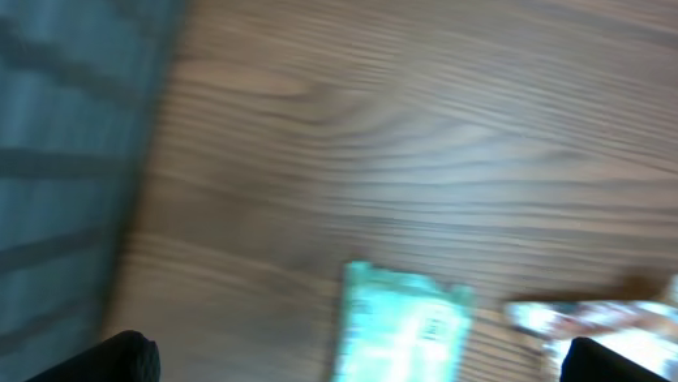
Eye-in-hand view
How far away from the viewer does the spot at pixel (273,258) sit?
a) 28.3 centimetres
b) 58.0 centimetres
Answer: a
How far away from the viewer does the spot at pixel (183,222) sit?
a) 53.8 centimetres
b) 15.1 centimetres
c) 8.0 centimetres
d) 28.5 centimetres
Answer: d
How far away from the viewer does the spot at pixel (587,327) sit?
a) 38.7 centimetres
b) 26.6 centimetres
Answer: b
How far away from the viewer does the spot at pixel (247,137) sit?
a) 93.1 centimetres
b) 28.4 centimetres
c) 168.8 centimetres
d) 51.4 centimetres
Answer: b
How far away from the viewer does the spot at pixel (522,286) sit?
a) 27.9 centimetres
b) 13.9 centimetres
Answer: a
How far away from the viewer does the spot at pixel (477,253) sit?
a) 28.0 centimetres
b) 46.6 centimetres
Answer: a
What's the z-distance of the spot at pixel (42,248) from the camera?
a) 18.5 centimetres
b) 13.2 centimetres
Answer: a
